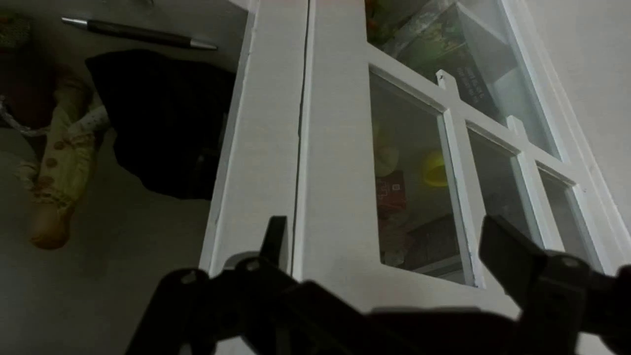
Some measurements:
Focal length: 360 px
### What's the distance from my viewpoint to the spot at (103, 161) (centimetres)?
The camera is 58.0 cm from the spot at (103, 161).

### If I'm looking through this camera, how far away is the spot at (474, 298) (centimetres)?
That's 27.0 cm.

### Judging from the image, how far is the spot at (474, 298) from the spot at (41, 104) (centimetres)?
I'd say 44.4 cm.

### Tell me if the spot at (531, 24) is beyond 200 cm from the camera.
no

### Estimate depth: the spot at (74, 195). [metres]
Roughly 0.341 m from the viewpoint.

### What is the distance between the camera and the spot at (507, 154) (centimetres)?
About 42.8 cm.

